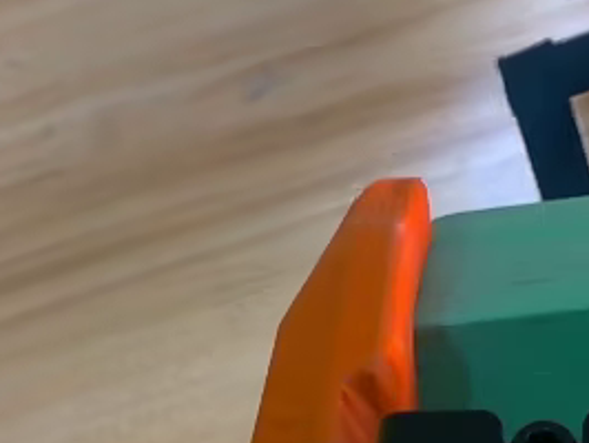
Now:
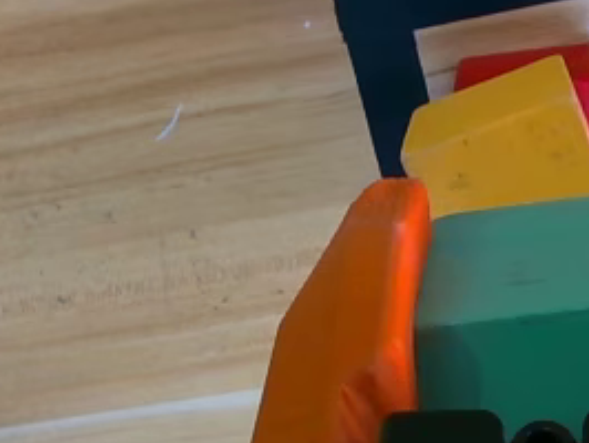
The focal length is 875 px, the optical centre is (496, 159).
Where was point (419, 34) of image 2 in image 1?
[574, 100]
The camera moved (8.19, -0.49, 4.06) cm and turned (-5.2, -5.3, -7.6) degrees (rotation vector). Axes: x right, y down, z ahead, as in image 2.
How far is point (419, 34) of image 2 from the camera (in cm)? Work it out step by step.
In image 1: (574, 100)
Lens distortion: small
With the camera's turn undone = (574, 100) rotated by (5.2, 5.3, 7.6) degrees = (670, 35)
Shift in x = 670 - 419 = 251 px
Pixels from centre = 670 - 496 = 174 px
Depth = (focal length × move right - pixels from centre × move ahead) / shift = (875 × 8.19 - 174 × 4.06) / 251 = (7166.25 - 706.44) / 251 = 6459.81 / 251 = 25.7 cm
